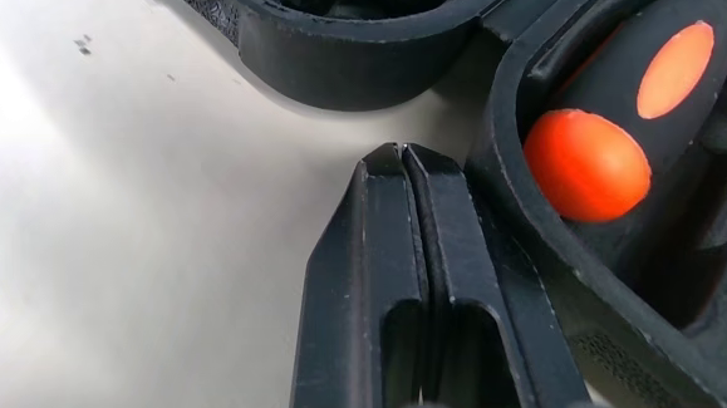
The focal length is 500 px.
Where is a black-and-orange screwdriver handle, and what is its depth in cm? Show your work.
Location: (639, 102)
Edge pixels: (607, 39), (704, 122)
Size in the image = √((704 - 607)² + (122 - 39)²) = 128 px
True size ≈ 2.1 cm
Distance from the camera = focal length · true size / size in the image = 500 · 2.1 / 128 = 8.2 cm
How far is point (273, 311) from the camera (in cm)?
8.4
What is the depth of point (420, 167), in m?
0.080
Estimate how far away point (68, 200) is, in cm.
8.9
